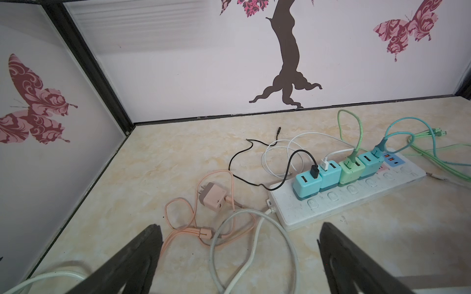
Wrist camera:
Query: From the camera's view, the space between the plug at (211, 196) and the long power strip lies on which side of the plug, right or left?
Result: Right
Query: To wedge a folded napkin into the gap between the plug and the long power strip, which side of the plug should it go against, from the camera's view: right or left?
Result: Right
